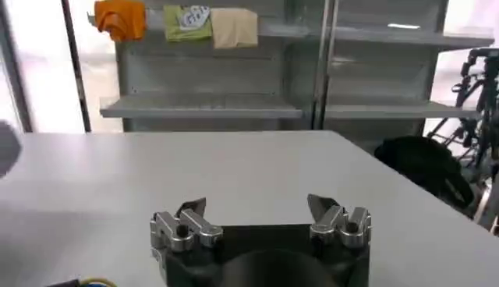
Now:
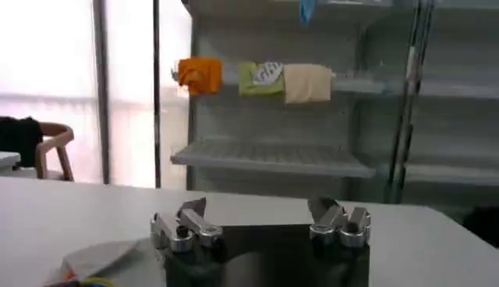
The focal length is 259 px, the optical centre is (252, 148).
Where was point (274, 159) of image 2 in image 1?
[209, 106]
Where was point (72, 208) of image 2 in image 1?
out of view
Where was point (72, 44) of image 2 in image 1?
out of view
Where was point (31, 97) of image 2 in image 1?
out of view
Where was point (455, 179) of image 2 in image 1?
[366, 114]
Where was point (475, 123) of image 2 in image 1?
[386, 66]
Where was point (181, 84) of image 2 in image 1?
[100, 30]
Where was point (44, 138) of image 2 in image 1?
out of view
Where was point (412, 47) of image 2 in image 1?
out of view
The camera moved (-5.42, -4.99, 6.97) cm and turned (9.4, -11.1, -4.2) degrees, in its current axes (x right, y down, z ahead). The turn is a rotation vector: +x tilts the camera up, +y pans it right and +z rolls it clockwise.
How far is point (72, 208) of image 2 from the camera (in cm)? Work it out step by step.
Same point in image 1: out of view, so can't triangulate
Estimated depth ≈ 48.8 cm
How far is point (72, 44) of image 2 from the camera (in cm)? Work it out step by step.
Same point in image 1: out of view, so can't triangulate
Estimated depth ≈ 176.9 cm
